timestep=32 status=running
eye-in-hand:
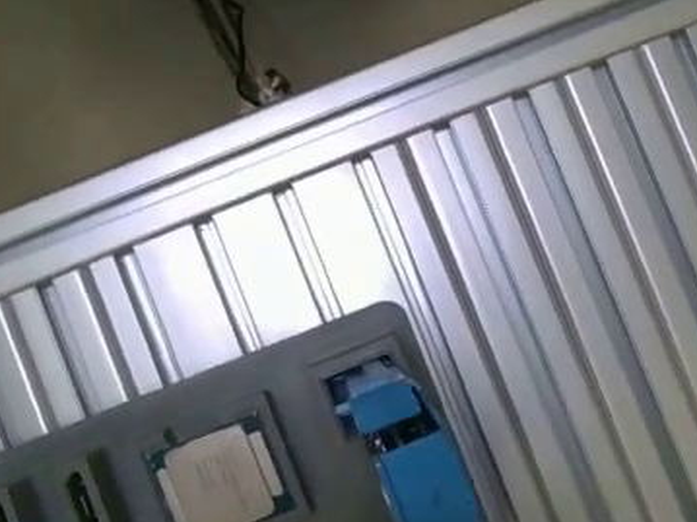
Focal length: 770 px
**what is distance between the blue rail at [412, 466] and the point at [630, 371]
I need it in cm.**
20

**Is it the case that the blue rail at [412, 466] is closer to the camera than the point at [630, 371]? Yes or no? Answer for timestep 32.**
Yes

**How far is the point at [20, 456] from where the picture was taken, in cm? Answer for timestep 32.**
34

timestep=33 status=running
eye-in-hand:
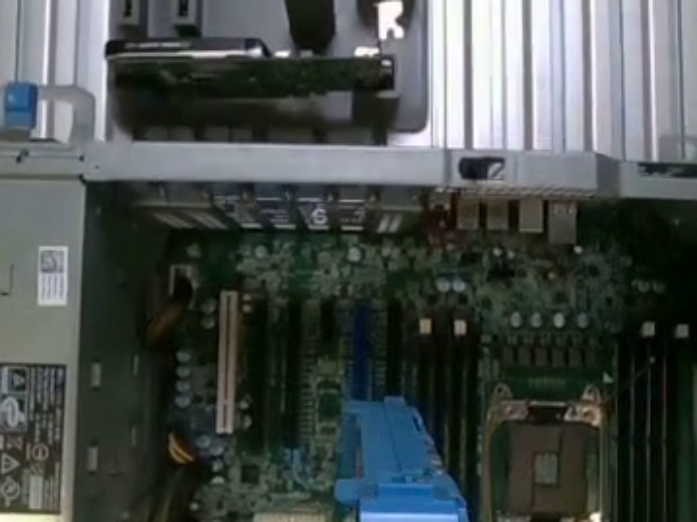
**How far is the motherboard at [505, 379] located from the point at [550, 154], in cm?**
19

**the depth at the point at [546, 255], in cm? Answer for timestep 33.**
48

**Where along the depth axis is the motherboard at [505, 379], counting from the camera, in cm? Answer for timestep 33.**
47

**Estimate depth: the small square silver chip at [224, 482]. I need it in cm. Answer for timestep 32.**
32

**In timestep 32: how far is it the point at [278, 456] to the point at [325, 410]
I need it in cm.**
3

